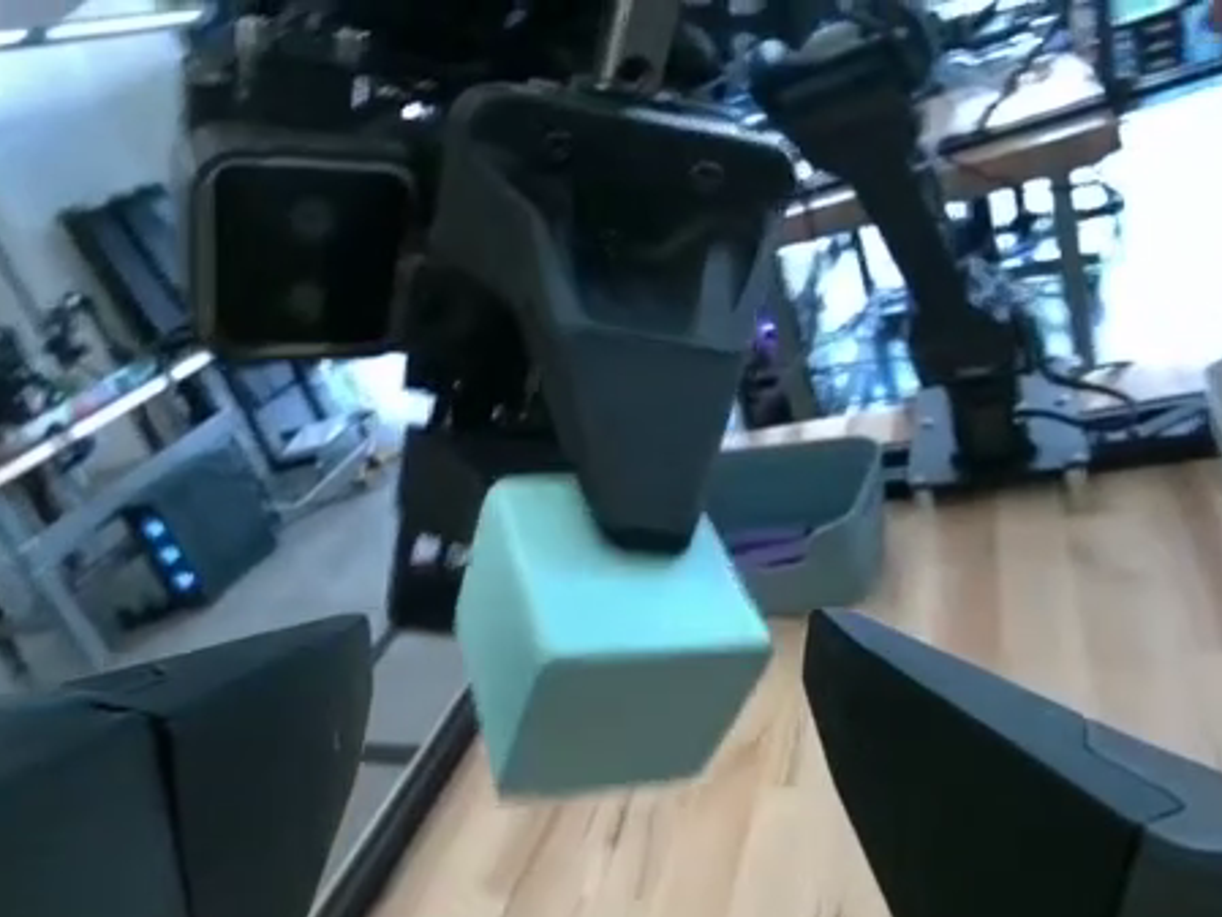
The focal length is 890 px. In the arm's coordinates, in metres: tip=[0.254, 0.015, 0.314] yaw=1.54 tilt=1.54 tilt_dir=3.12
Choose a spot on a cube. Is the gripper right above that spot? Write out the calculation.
Cube: pixel (608, 640)
Spot straight below the gripper: (585, 652)
Error right in the image ≈ 0.003 m
Error up in the image ≈ 0.001 m
Image right, in the arm's axes = (cos(yaw), sin(yaw)) = (cos(1.54), sin(1.54)) = (0.031, 1.000)
Image up, in the arm's axes = (-sin(yaw), cos(yaw)) = (-1.000, 0.031)
Move = error right × image right + error up × image up = 0.003 × (0.031, 1.000) + 0.001 × (-1.000, 0.031) = (-0.001, 0.003) m
Goal = tip + move = (0.254, 0.015) + (-0.001, 0.003) = (0.253, 0.018) m
Length of the move = √((-0.001)² + 0.003²) = 0.003 m
Lined up (within 0.02 m)? 0.003 < 0.02, so yes
